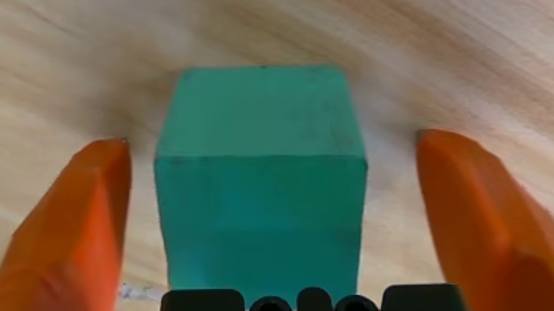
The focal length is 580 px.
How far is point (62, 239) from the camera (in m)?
0.105
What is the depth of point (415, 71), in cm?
14.0
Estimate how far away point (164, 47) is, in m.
0.140
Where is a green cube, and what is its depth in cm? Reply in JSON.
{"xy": [261, 166], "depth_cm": 10.7}
